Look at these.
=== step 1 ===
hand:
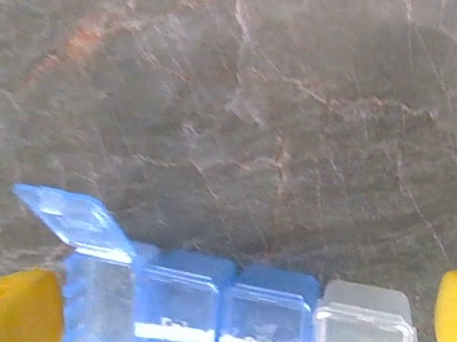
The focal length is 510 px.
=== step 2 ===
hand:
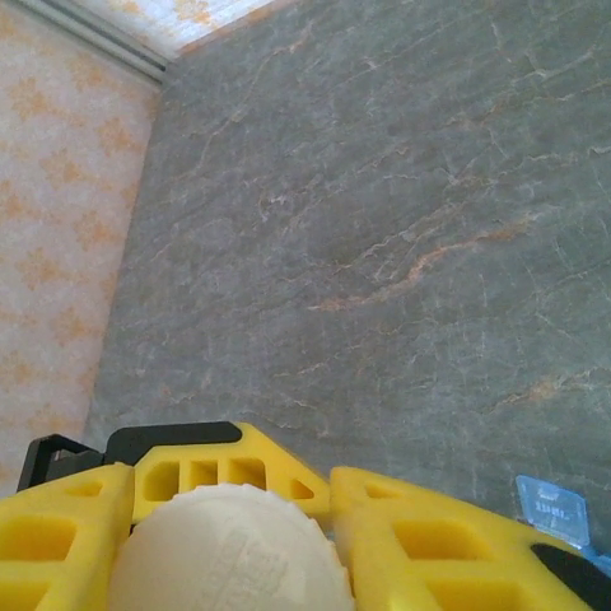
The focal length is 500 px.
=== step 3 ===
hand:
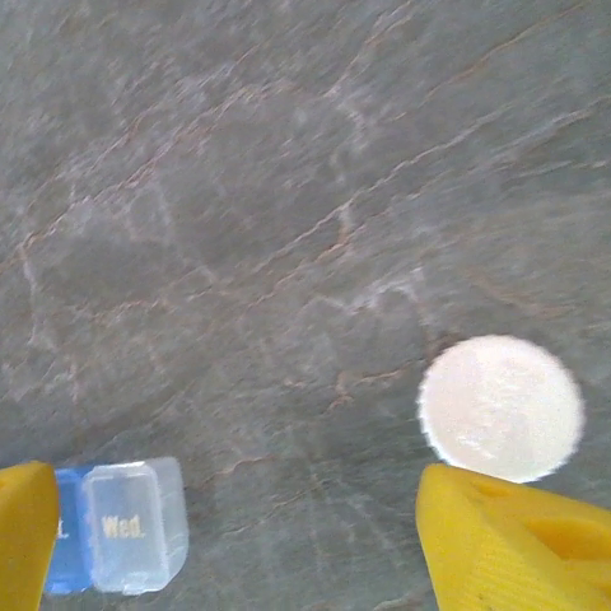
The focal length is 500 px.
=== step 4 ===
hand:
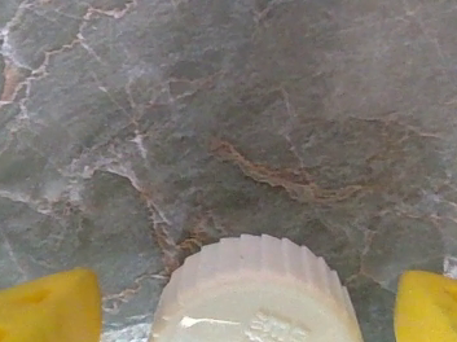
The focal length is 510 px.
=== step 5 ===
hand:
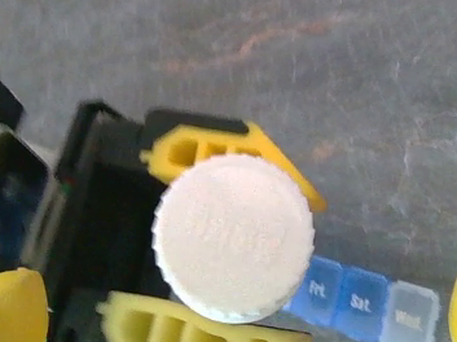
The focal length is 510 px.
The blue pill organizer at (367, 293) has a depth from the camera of 30.8 centimeters.
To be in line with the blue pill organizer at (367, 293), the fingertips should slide 7.3 centimeters right.
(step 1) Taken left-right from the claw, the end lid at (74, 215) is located 5.1 centimeters left.
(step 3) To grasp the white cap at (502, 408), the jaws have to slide right.
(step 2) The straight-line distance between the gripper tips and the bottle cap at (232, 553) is 2.0 centimeters.
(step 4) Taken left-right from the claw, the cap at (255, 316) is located 0.1 centimeters right.
